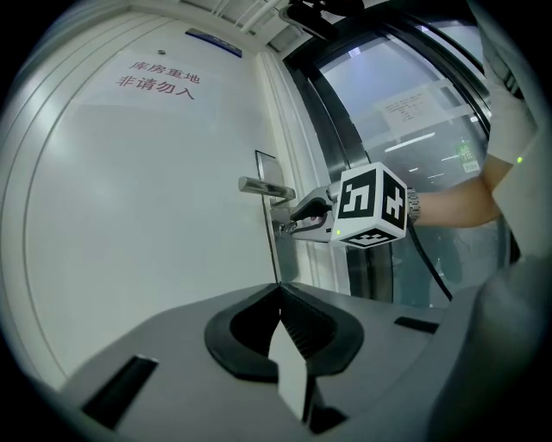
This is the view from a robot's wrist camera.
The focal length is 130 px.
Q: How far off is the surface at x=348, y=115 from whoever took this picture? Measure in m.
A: about 0.568 m
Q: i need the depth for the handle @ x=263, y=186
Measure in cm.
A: about 19.9 cm
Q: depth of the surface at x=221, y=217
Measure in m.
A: about 0.213 m
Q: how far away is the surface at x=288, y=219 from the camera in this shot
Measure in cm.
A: about 31.3 cm
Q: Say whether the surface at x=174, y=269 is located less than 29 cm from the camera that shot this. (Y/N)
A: Y
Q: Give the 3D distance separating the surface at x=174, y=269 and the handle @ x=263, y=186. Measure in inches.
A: about 7.0 in
